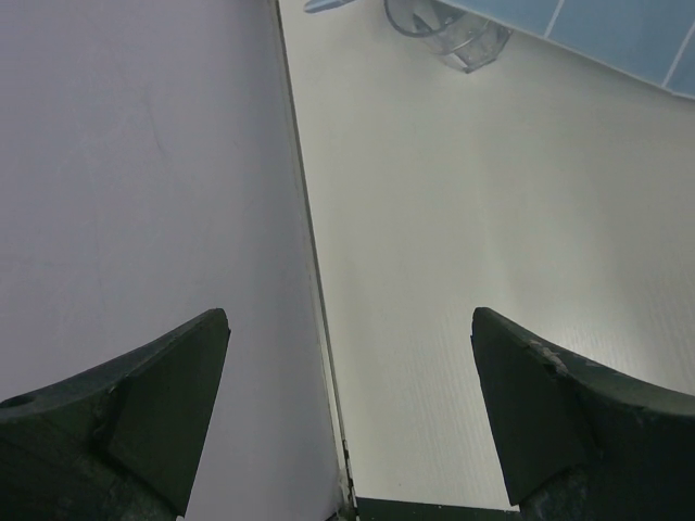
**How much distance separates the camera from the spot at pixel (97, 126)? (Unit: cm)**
36.2

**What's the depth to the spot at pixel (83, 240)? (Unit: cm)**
33.2

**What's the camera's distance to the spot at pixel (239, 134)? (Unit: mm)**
495

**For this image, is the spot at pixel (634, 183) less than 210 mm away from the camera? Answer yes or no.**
No.

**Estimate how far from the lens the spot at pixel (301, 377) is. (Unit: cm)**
48.4

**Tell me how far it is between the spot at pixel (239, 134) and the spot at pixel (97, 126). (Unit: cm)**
16.2

